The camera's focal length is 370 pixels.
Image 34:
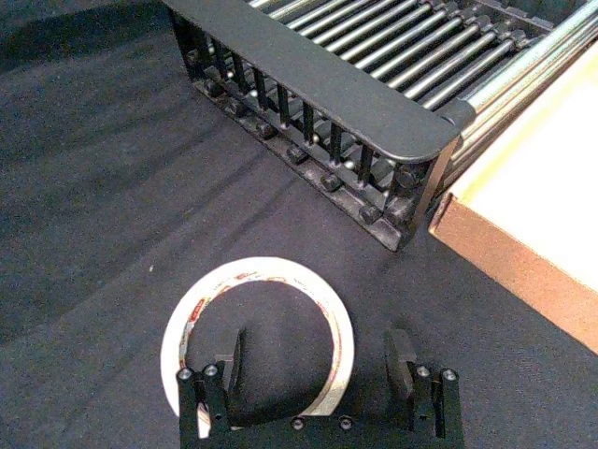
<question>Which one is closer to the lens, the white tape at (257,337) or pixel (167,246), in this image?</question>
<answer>the white tape at (257,337)</answer>
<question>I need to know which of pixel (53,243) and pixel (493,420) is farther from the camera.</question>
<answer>pixel (53,243)</answer>
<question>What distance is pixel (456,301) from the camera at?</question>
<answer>about 19.3 centimetres</answer>
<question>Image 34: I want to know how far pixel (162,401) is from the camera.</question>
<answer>about 17.3 centimetres</answer>
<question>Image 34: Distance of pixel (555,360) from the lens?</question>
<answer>about 17.5 centimetres</answer>
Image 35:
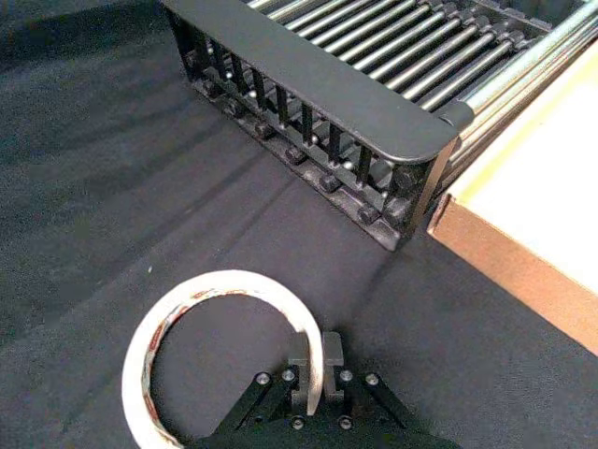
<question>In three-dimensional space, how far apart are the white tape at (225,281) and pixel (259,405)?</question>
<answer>about 7.3 centimetres</answer>
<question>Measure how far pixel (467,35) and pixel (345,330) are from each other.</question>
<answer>about 26.7 centimetres</answer>
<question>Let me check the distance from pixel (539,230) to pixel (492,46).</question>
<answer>about 17.8 centimetres</answer>
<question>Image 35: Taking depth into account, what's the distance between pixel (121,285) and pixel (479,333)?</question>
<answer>about 19.3 centimetres</answer>
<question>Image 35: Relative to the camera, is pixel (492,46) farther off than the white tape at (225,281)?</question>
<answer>yes</answer>
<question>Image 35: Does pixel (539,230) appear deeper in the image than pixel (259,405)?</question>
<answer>yes</answer>
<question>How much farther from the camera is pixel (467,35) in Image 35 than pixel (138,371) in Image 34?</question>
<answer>12.0 centimetres</answer>
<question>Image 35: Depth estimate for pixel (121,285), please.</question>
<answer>about 20.7 centimetres</answer>
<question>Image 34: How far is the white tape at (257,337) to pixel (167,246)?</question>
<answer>about 7.9 centimetres</answer>
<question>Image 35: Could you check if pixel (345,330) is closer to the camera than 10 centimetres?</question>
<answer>no</answer>
